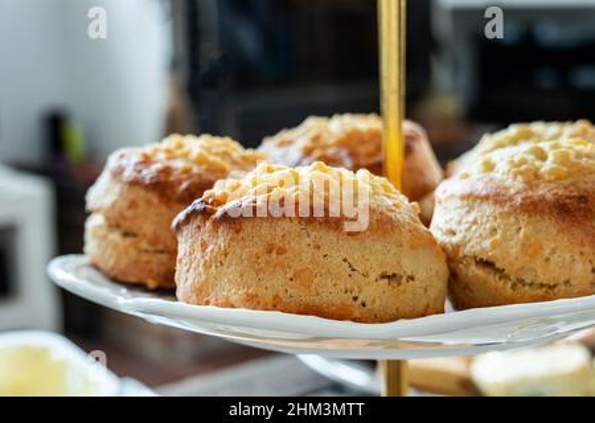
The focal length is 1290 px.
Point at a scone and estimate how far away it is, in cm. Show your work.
Location: (310, 247)
Opposite edges: (177, 234), (444, 261)
Apparent size = sqrt((444 - 177)**2 + (261 - 234)**2) = 268 px
Physical size ~ 6.9 cm
Depth = focal length * physical size / apparent size = 1290 * 6.9 / 268 = 33.2 cm
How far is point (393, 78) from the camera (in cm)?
36.9
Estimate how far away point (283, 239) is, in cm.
32.9
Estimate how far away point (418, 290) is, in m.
0.33
